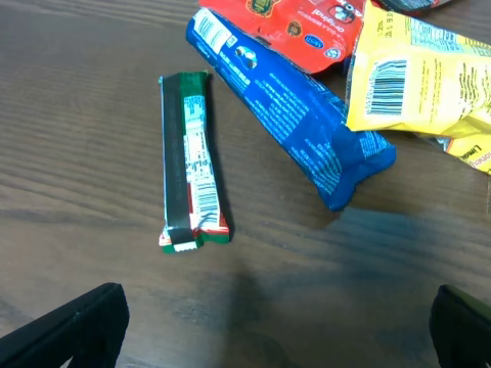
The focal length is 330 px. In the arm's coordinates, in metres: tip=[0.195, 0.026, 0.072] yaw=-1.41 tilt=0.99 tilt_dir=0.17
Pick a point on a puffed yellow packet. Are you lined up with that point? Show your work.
Puffed yellow packet: pixel (439, 86)
Going straight down, the gripper lands at: (274, 336)
Error right in the picture ≈ 0.087 m
Error up in the picture ≈ 0.119 m
Picture right, in the arm's axes = (cos(yaw), sin(yaw)) = (cos(-1.41), sin(-1.41)) = (0.160, -0.987)
Picture up, in the arm's axes = (-sin(yaw), cos(yaw)) = (0.987, 0.160)
Move = error right * picture right + error up * picture up = 0.087 * (0.160, -0.987) + 0.119 * (0.987, 0.160) = (0.131, -0.067) m
Target = tip + move = (0.195, 0.026) + (0.131, -0.067) = (0.326, -0.041) m
Length of the move = sqrt(0.131^2 + (-0.067)^2) = 0.147 m
Lined up (within 0.02 m)? 0.147 >= 0.02, so no
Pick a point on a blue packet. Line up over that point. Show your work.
Blue packet: pixel (339, 154)
Going straight down, the gripper lands at: (274, 336)
Error right in the picture ≈ 0.035 m
Error up in the picture ≈ 0.091 m
Picture right, in the arm's axes = (cos(yaw), sin(yaw)) = (cos(-1.41), sin(-1.41)) = (0.160, -0.987)
Picture up, in the arm's axes = (-sin(yaw), cos(yaw)) = (0.987, 0.160)
Move = error right * picture right + error up * picture up = 0.035 * (0.160, -0.987) + 0.091 * (0.987, 0.160) = (0.095, -0.020) m
Target = tip + move = (0.195, 0.026) + (0.095, -0.020) = (0.290, 0.006) m
Length of the move = sqrt(0.095^2 + (-0.020)^2) = 0.097 m
Already lined up (within 0.02 m)? 0.097 >= 0.02, so no
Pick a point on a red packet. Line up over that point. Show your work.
Red packet: pixel (309, 29)
Going straight down, the gripper lands at: (274, 336)
Error right in the picture ≈ 0.021 m
Error up in the picture ≈ 0.177 m
Picture right, in the arm's axes = (cos(yaw), sin(yaw)) = (cos(-1.41), sin(-1.41)) = (0.160, -0.987)
Picture up, in the arm's axes = (-sin(yaw), cos(yaw)) = (0.987, 0.160)
Move = error right * picture right + error up * picture up = 0.021 * (0.160, -0.987) + 0.177 * (0.987, 0.160) = (0.178, 0.008) m
Target = tip + move = (0.195, 0.026) + (0.178, 0.008) = (0.373, 0.034) m
Length of the move = sqrt(0.178^2 + 0.008^2) = 0.178 m
Already lined up (within 0.02 m)? 0.178 >= 0.02, so no
